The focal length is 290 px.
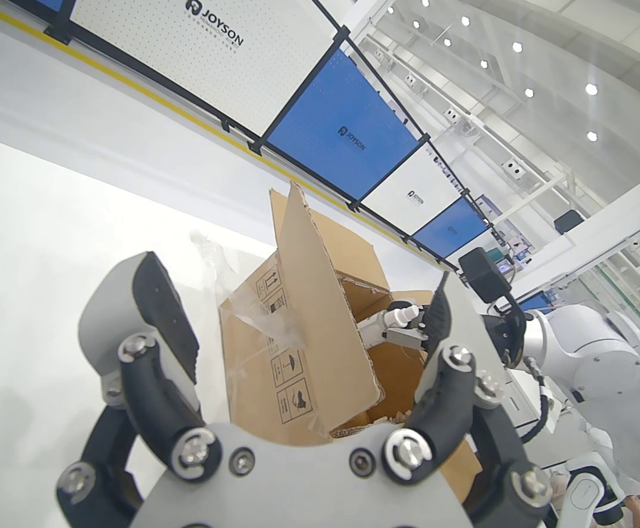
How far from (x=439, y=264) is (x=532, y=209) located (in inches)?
100.75

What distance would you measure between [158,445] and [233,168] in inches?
87.13

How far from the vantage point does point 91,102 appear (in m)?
1.393

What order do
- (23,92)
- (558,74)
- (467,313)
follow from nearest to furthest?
(467,313) < (23,92) < (558,74)

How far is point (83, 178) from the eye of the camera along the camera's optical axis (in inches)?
16.21

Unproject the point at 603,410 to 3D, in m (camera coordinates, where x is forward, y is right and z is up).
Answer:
(0.320, 0.331, -0.171)

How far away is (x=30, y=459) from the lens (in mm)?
219

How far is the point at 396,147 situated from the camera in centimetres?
299.0

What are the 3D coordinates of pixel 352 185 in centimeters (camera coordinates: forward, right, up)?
(321.8, 36.7, 88.0)

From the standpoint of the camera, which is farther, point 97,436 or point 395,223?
point 395,223

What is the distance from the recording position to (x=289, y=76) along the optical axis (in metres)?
2.139

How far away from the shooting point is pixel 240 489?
0.053 m

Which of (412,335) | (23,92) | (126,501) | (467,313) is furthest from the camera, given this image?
(23,92)

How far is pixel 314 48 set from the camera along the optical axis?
2044 mm

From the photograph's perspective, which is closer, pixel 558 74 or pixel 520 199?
pixel 558 74

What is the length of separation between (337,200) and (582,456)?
9.199 ft

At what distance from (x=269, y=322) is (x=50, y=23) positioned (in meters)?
2.447

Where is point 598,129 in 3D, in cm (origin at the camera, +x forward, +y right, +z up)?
(478.4, 485.2, 233.9)

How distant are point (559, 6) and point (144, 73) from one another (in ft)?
18.939

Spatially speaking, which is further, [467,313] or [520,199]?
[520,199]

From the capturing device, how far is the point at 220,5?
1.677 m

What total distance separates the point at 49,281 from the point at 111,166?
126.2 cm

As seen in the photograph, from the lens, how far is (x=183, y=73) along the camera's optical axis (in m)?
1.896
